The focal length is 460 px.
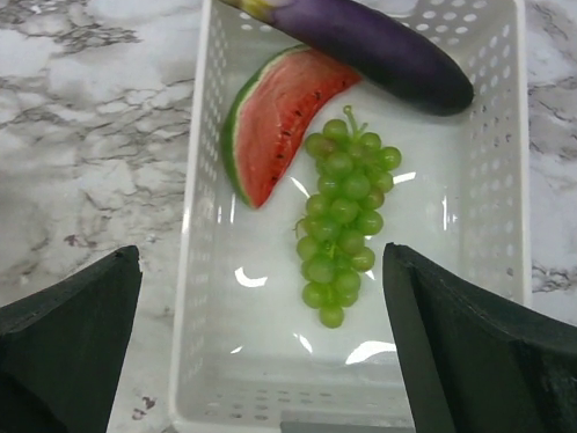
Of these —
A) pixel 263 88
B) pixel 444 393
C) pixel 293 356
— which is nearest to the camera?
pixel 444 393

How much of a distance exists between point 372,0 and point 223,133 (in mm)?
141

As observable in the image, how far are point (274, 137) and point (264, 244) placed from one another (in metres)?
0.082

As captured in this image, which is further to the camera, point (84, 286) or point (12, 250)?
point (12, 250)

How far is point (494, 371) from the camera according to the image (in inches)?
2.96

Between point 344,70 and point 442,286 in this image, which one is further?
point 344,70

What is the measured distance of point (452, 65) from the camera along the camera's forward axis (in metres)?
0.319

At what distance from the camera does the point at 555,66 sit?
377 mm

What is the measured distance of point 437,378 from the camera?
0.103 m

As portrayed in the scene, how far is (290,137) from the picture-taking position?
0.341m

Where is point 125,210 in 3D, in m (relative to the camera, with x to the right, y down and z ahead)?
(-0.127, -0.005, 0.351)

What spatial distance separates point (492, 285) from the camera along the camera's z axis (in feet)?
1.022

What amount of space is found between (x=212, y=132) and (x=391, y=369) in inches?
8.57

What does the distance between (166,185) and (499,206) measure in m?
0.243

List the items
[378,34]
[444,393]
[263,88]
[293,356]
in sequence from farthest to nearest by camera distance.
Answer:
1. [293,356]
2. [263,88]
3. [378,34]
4. [444,393]

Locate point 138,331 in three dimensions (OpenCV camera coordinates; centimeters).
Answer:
(-11.3, 8.7, 34.2)

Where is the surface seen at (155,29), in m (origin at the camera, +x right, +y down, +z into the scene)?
(-0.110, -0.155, 0.367)

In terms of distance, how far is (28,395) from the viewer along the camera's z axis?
3.28 inches

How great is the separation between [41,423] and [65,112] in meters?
0.325

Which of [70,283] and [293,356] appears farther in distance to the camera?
[293,356]

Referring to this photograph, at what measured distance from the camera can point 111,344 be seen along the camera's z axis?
0.123 meters

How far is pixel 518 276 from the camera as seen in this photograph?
0.280 metres

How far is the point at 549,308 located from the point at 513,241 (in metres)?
0.109
